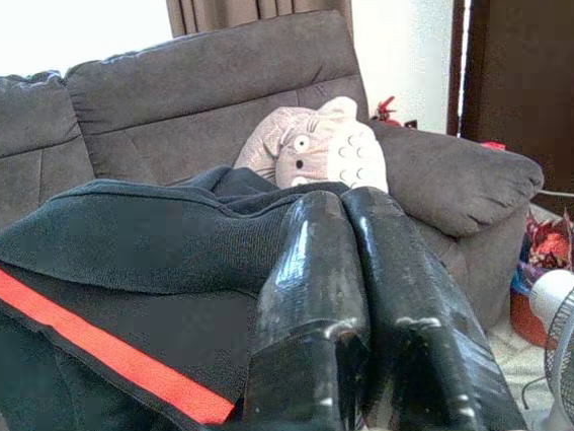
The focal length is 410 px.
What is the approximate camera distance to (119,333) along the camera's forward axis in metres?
0.14

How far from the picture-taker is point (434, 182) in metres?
0.98

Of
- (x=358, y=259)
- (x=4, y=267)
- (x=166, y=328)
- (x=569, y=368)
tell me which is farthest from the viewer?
(x=569, y=368)

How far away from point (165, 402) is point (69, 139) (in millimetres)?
1077

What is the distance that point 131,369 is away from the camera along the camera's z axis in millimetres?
126

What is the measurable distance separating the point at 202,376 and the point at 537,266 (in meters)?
1.16

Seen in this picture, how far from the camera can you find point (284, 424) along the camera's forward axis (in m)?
0.06

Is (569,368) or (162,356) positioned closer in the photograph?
(162,356)

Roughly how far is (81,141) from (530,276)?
47.40 inches

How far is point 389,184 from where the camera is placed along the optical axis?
41.74 inches

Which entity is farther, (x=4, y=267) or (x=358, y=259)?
(x=4, y=267)

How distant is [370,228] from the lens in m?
0.07

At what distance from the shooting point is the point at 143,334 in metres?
0.13

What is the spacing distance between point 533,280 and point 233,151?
0.84m

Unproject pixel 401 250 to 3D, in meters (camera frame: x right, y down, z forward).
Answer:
(0.019, 0.006, 0.066)

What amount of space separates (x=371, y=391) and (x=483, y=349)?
1.8 cm

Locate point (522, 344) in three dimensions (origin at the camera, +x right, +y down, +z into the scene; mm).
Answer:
(665, 363, 1150)

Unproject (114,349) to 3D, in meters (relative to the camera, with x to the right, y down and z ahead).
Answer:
(-0.057, 0.044, 0.132)

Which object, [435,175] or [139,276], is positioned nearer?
[139,276]

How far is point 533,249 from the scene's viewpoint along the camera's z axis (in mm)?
1103

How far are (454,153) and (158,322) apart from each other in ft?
3.36

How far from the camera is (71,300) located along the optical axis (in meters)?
0.15

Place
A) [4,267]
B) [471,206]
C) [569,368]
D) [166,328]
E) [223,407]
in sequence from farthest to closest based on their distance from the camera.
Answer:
[471,206] → [569,368] → [4,267] → [166,328] → [223,407]
